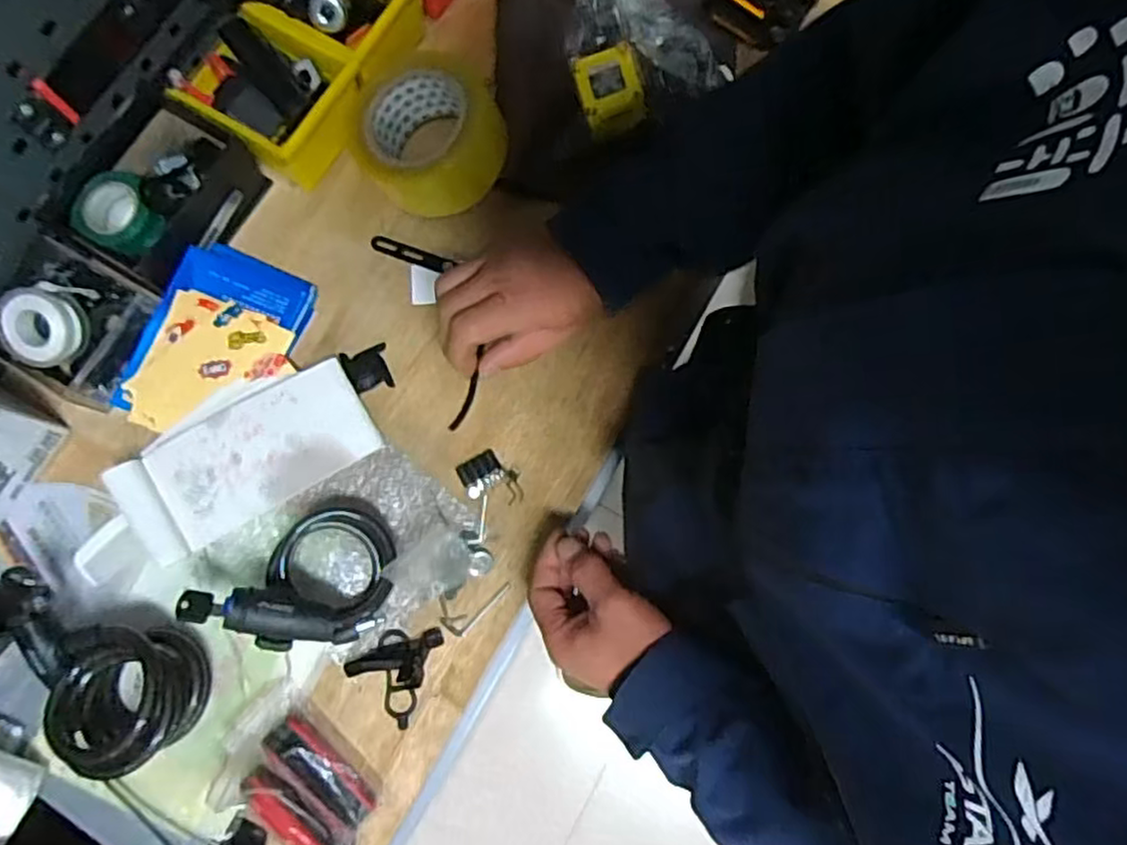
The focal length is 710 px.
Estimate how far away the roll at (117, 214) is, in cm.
56.0
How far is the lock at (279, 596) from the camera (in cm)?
51.5
